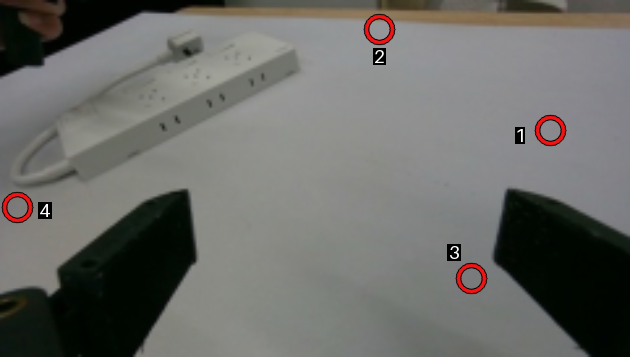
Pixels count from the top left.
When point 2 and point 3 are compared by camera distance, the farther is point 2.
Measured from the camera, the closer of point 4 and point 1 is point 1.
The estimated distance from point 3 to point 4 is 31 centimeters.
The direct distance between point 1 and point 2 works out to 23 centimeters.
